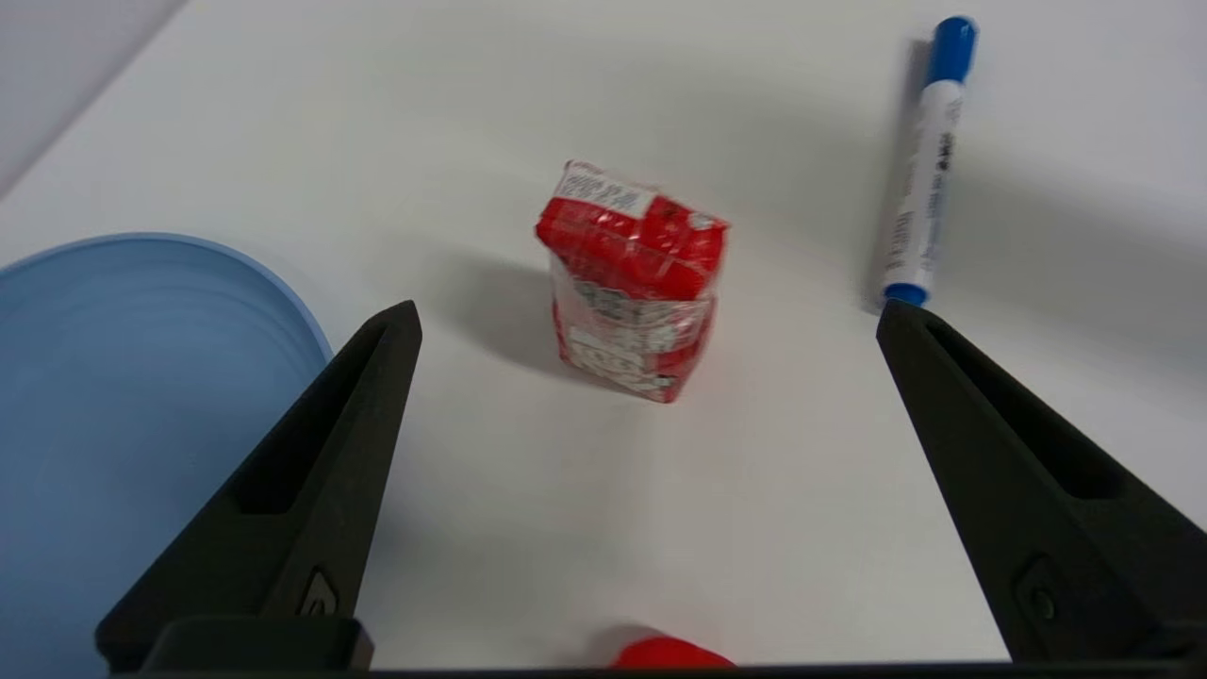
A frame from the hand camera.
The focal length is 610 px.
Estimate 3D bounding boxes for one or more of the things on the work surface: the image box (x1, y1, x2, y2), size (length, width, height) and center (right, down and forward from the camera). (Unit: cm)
- red and white package: [537, 160, 728, 403], [4.8, 3.4, 8.7], [1.0, -0.8, 19.4] cm

